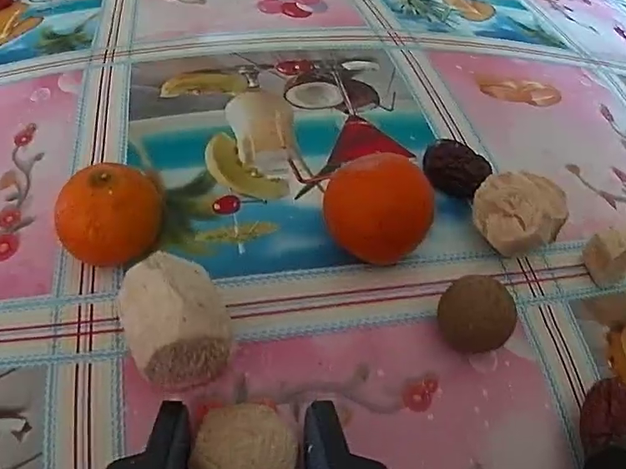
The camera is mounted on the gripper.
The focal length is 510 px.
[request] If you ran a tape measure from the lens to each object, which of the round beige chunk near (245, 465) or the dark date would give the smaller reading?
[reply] The round beige chunk.
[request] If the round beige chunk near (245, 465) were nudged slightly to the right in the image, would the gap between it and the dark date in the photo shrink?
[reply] Yes.
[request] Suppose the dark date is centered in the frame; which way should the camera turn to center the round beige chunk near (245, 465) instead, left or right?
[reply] Left.
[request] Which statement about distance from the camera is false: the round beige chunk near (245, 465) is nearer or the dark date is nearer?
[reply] The dark date is nearer.
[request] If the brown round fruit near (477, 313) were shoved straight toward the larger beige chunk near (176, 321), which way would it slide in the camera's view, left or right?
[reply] Left.
